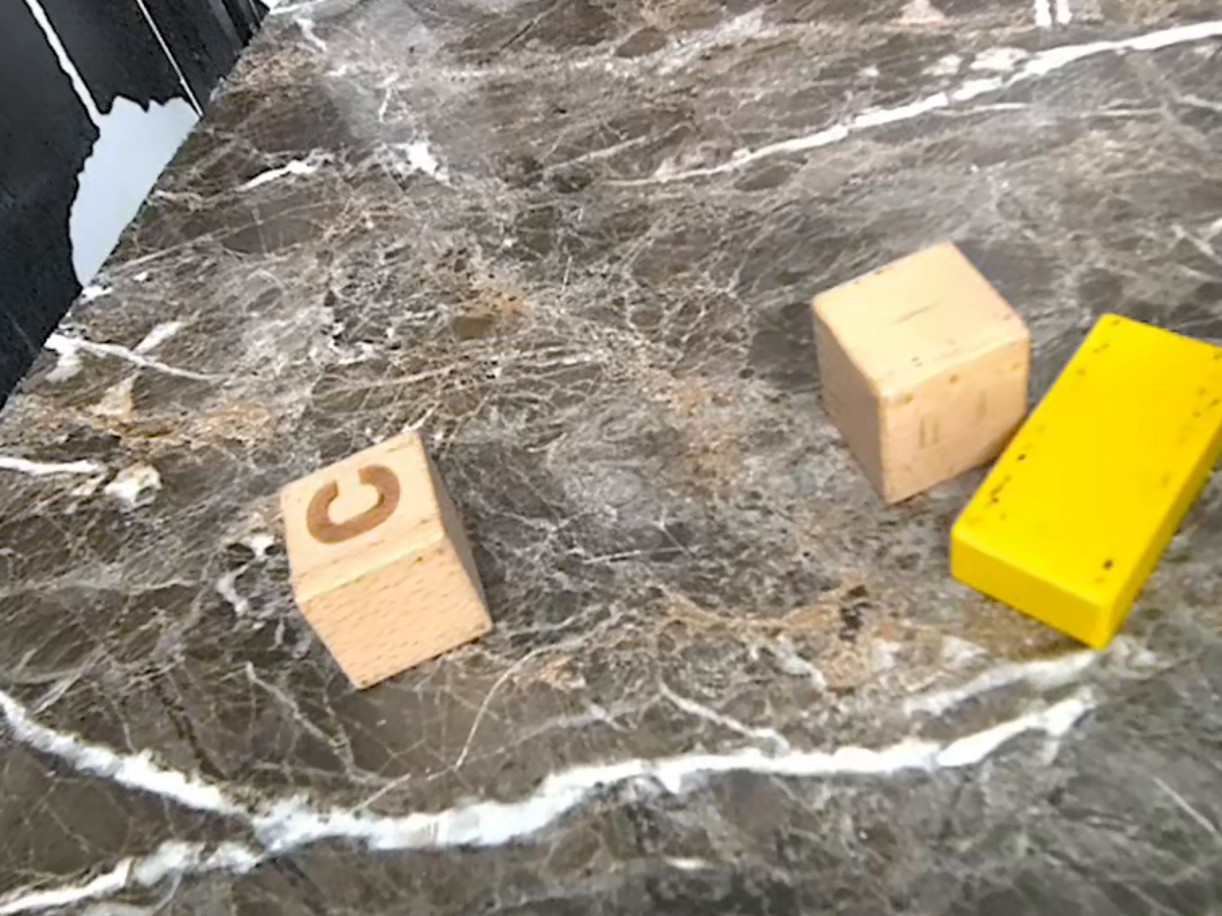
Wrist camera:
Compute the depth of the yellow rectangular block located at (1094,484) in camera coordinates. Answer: ~186 mm
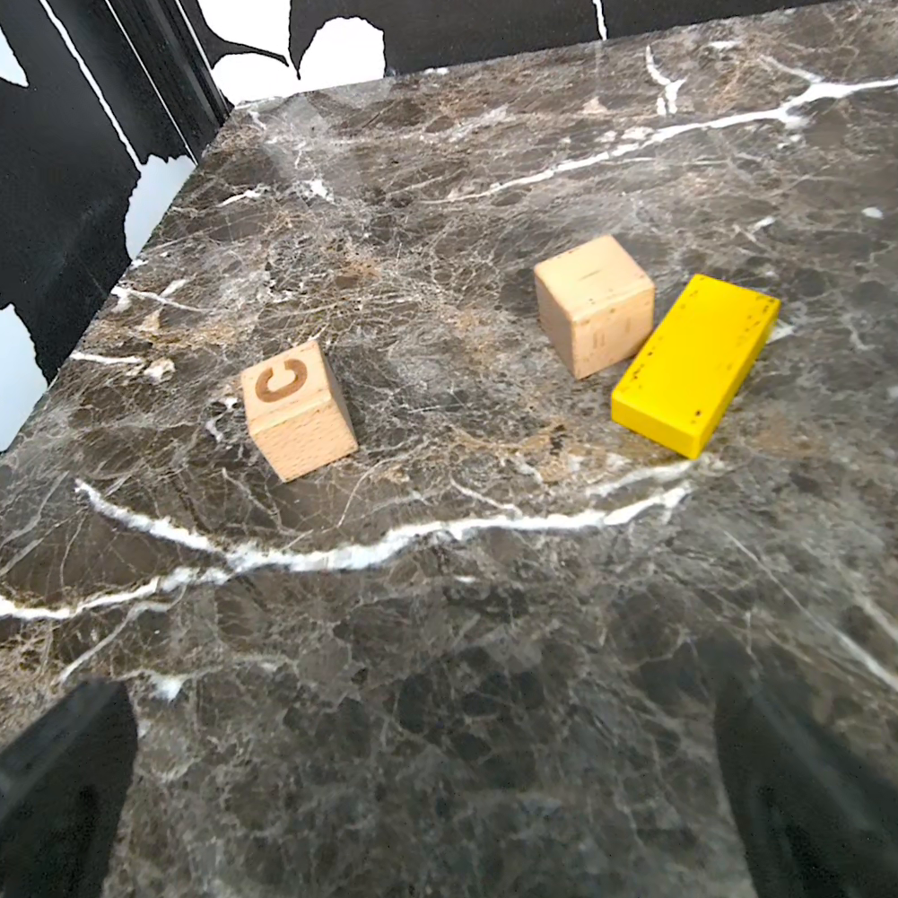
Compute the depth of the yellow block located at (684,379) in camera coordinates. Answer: ~185 mm
